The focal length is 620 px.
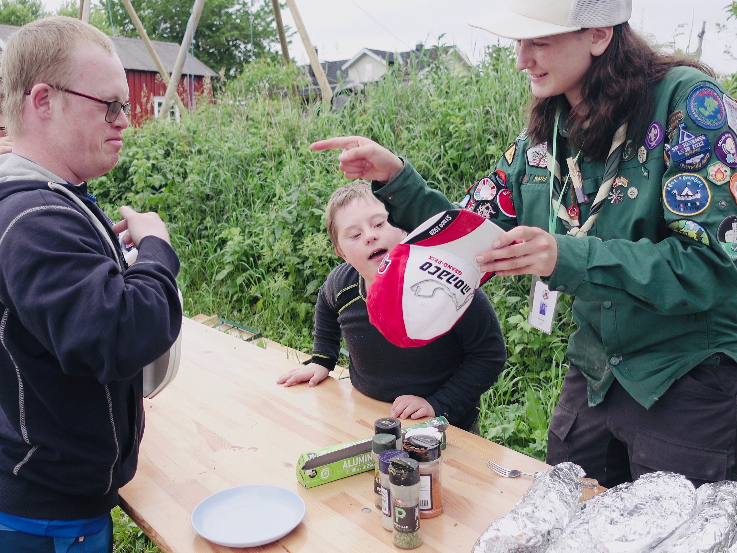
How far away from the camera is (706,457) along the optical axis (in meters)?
1.71

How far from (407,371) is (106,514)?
1186mm

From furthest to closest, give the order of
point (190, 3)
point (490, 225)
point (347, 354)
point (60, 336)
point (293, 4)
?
point (190, 3) → point (293, 4) → point (347, 354) → point (490, 225) → point (60, 336)

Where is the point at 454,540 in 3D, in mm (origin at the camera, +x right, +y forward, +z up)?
(203, 1493, -625)

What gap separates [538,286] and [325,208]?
3.16 metres

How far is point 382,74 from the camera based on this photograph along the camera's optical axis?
6.22 metres

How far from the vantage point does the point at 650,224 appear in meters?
1.68

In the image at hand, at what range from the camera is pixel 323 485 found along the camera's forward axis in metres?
1.77

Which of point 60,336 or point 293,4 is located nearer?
point 60,336

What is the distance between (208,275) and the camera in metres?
5.79

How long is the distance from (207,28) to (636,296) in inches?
1857

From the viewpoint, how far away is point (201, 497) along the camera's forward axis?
1744 mm

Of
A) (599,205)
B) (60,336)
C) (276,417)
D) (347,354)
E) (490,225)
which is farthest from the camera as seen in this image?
(347,354)

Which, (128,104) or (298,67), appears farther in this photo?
(298,67)

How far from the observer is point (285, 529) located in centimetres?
152

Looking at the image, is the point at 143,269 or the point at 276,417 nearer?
the point at 143,269

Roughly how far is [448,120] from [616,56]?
313cm

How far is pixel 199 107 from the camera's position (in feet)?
26.4

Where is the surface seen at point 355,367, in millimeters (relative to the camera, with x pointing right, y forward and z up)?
(-56, 2541, -369)

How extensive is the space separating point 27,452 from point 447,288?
1.06 metres

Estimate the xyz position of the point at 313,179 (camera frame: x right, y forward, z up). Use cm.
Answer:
(-48, 536, 84)

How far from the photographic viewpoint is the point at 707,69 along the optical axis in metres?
1.73

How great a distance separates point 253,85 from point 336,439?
22.8ft
